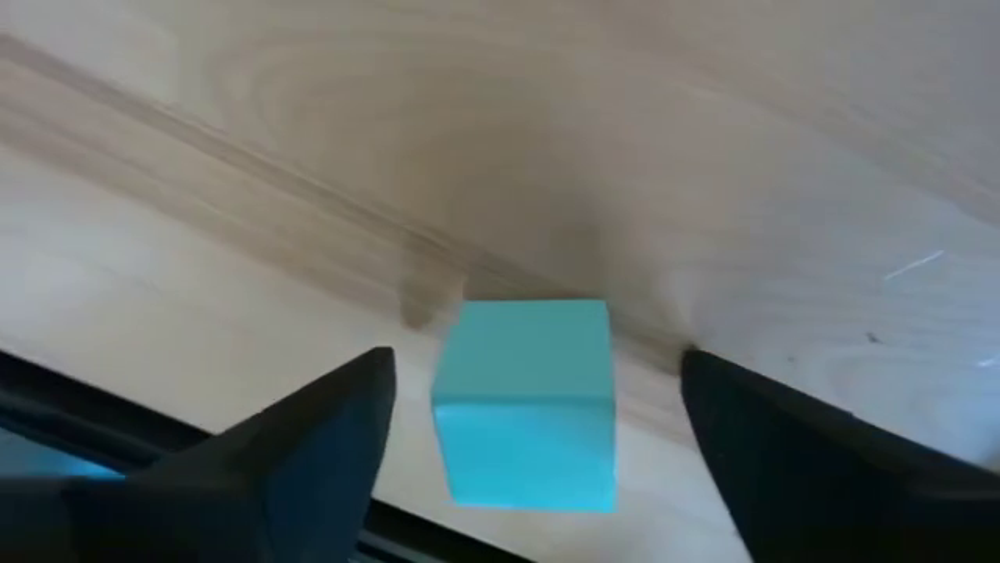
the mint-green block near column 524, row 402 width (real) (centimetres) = 3
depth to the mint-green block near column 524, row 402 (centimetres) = 8
